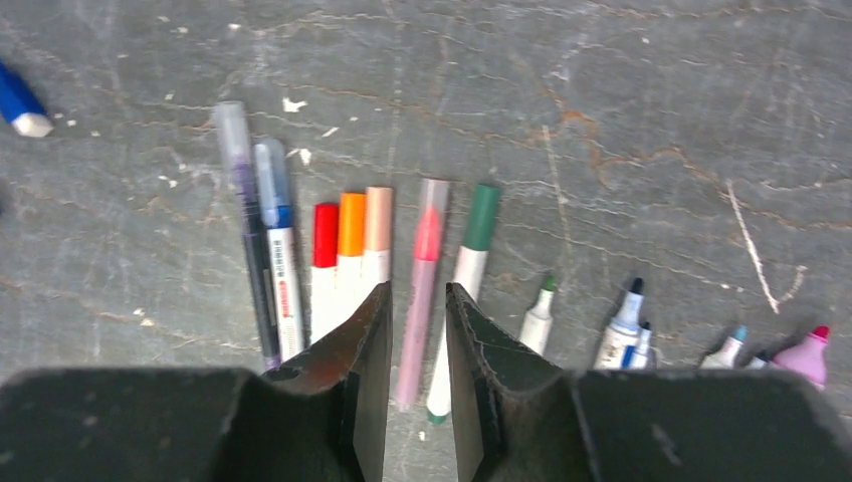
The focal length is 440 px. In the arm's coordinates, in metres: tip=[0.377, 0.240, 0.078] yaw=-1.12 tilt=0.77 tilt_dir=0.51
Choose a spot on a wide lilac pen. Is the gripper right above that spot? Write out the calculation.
Wide lilac pen: pixel (433, 188)
Going straight down, the gripper lands at: (427, 262)
Gap right in the picture ≈ 0.003 m
Gap up in the picture ≈ 0.035 m
Picture right, in the arm's axes = (cos(yaw), sin(yaw)) = (cos(-1.12), sin(-1.12)) = (0.436, -0.900)
Picture up, in the arm's axes = (-sin(yaw), cos(yaw)) = (0.900, 0.436)
Move = gap right × picture right + gap up × picture up = 0.003 × (0.436, -0.900) + 0.035 × (0.900, 0.436) = (0.033, 0.013) m
New position = tip + move = (0.377, 0.240) + (0.033, 0.013) = (0.410, 0.253) m
Length of the move = √(0.033² + 0.013²) = 0.035 m
Lined up (within 0.02 m)? 0.035 ≥ 0.02, so no
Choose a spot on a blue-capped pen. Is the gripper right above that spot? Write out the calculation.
Blue-capped pen: pixel (22, 110)
Going straight down, the gripper lands at: (427, 262)
Gap right in the picture ≈ -0.199 m
Gap up in the picture ≈ 0.074 m
Picture right, in the arm's axes = (cos(yaw), sin(yaw)) = (cos(-1.12), sin(-1.12)) = (0.436, -0.900)
Picture up, in the arm's axes = (-sin(yaw), cos(yaw)) = (0.900, 0.436)
Move = gap right × picture right + gap up × picture up = -0.199 × (0.436, -0.900) + 0.074 × (0.900, 0.436) = (-0.020, 0.211) m
New position = tip + move = (0.377, 0.240) + (-0.020, 0.211) = (0.357, 0.451) m
Length of the move = √((-0.020)² + 0.211²) = 0.212 m
Lined up (within 0.02 m)? 0.212 ≥ 0.02, so no
